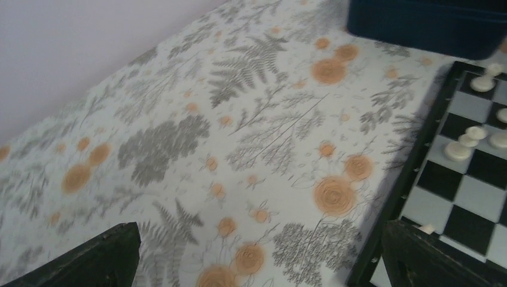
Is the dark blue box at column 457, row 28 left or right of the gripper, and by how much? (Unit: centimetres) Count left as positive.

-22.6

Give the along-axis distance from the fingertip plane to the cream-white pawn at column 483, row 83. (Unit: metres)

0.203

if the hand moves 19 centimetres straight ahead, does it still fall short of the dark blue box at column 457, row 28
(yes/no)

Yes.

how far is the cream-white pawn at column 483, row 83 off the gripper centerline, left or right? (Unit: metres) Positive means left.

-0.237

